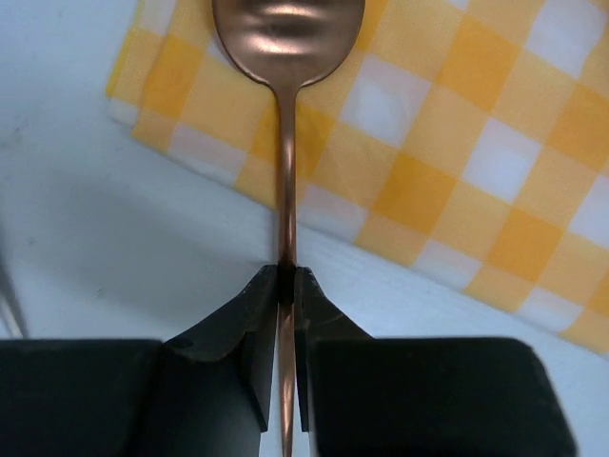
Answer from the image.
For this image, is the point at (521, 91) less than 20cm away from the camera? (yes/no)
yes
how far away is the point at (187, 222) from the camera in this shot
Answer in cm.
14.1cm
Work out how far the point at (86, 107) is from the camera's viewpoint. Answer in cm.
12.9cm
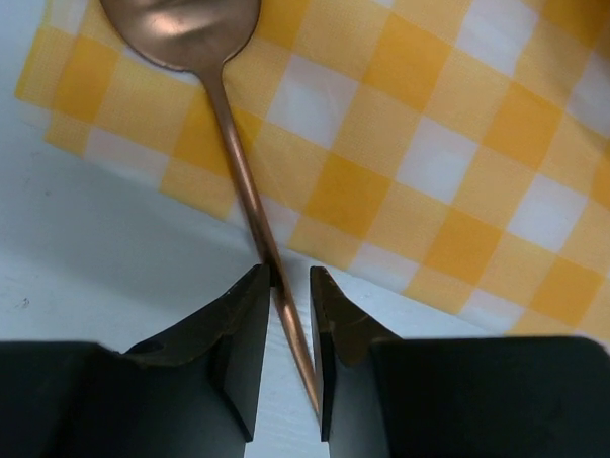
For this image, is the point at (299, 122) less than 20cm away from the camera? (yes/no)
yes
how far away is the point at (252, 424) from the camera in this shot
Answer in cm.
10.7cm
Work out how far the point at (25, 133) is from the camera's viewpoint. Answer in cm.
13.5cm
